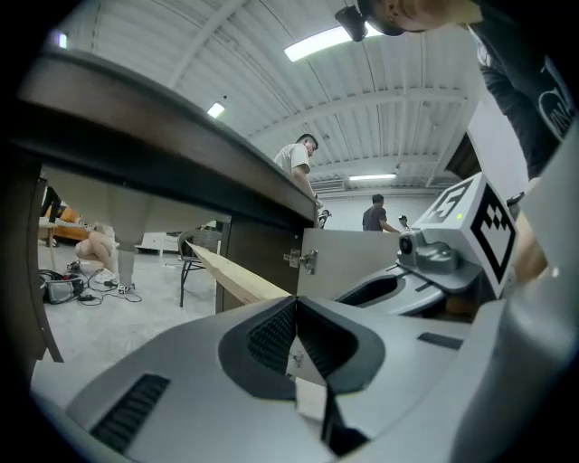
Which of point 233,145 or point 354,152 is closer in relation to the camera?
point 233,145

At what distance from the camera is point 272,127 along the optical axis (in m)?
2.23

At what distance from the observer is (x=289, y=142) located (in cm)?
273.6

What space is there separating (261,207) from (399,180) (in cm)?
458.9

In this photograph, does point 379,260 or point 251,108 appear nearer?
point 379,260

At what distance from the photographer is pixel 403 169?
8.344 feet

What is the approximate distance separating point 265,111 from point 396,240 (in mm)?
2806

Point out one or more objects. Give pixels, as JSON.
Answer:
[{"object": "spatula", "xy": [230, 270]}]

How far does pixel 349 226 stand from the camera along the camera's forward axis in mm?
4229

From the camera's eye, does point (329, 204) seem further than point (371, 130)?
Yes

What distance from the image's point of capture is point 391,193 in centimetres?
354.9

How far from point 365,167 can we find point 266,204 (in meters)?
3.62

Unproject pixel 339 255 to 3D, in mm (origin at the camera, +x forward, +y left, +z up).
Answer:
(299, -109, -56)

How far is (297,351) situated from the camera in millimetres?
308

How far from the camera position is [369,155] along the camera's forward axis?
2.72 m

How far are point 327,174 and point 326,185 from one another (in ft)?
1.54

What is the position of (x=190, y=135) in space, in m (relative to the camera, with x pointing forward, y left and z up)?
(0.102, 0.102, 0.097)

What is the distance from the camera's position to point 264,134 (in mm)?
2337
